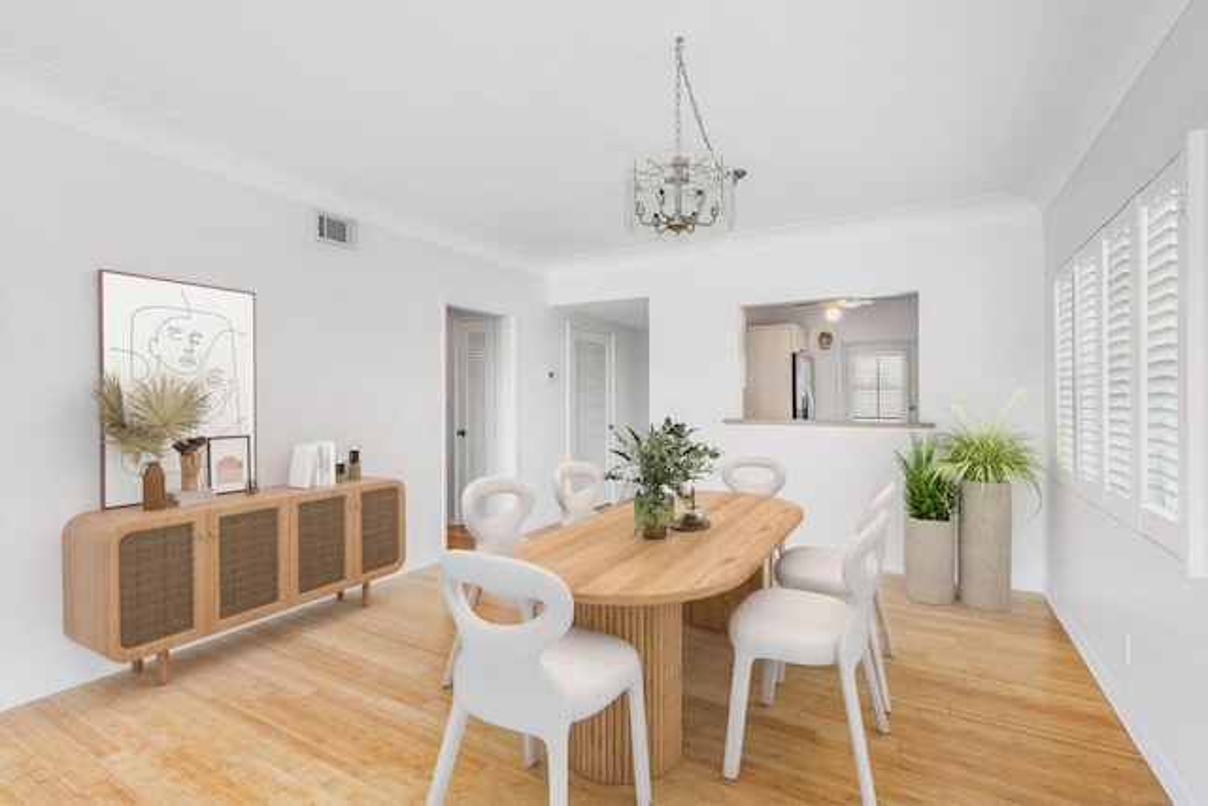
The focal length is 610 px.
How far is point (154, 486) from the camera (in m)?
2.705
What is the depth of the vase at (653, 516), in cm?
233.2
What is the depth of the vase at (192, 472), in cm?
285.2
